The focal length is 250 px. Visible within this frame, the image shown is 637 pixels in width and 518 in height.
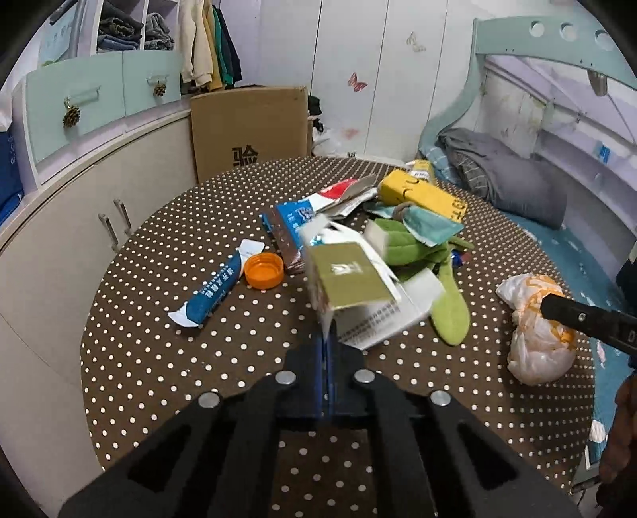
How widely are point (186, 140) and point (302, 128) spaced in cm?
45.4

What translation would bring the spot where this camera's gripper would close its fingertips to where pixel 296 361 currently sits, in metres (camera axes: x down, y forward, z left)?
(0.002, -0.042, 0.009)

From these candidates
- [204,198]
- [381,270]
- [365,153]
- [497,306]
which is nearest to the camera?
[381,270]

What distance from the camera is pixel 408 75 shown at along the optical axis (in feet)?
3.71

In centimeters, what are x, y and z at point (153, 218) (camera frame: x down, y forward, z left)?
(-5.8, 24.8, 20.7)

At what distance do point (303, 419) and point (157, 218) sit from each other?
0.29 metres

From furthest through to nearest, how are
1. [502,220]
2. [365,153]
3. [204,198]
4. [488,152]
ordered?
[365,153] > [488,152] > [502,220] > [204,198]

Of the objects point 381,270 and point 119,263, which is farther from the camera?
point 119,263

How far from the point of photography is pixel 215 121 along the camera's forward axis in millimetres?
732

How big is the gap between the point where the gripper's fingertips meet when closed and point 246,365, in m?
0.05

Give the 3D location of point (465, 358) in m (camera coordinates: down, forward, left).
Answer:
(0.067, 0.145, -0.104)

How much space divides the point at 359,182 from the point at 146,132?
0.68m

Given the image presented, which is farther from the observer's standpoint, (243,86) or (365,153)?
(365,153)

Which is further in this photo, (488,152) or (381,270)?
(488,152)

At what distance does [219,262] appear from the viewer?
20.2 centimetres

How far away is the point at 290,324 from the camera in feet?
0.53

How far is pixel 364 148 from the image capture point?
4.907 feet

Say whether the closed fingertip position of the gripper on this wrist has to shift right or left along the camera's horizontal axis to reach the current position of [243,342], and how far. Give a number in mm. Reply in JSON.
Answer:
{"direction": "left", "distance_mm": 50}

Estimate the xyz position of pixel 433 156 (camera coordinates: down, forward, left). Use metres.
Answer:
(-0.709, 1.363, -0.736)

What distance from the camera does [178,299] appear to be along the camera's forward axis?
0.549ft

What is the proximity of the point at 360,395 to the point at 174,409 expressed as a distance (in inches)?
4.45

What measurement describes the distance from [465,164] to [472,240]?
1.10 m

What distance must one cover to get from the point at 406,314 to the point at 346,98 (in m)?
1.57

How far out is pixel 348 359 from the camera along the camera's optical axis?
9.0 centimetres

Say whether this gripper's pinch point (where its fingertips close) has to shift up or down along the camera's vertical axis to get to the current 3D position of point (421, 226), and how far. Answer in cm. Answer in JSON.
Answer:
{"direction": "up", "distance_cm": 6.6}

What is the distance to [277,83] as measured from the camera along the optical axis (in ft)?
3.83

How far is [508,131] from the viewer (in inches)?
50.27
